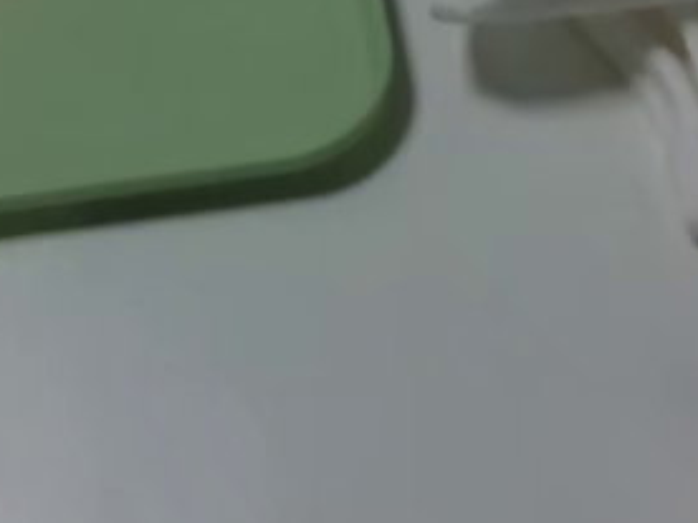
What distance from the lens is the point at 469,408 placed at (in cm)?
31.8

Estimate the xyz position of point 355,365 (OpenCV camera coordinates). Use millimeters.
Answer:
(1, 22, 322)

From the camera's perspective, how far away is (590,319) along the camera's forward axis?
327mm

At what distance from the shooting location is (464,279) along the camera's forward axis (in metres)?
0.331

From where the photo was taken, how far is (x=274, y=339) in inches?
12.78

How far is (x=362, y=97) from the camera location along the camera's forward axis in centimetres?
35.2

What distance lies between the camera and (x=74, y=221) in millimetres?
338

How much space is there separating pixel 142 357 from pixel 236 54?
3.10 inches

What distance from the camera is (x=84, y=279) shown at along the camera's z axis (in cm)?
33.1

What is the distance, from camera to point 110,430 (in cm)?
31.5

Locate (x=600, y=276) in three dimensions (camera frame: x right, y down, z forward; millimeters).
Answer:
(54, 3, 332)

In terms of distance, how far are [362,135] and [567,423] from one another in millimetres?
80

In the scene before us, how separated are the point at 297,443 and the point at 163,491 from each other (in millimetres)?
29

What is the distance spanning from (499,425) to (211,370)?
61mm

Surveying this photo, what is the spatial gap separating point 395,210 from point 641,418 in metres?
0.069

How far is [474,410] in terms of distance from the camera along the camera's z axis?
0.318 meters

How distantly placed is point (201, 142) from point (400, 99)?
1.85 inches

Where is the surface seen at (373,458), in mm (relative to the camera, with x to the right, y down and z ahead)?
(5, 40, 313)
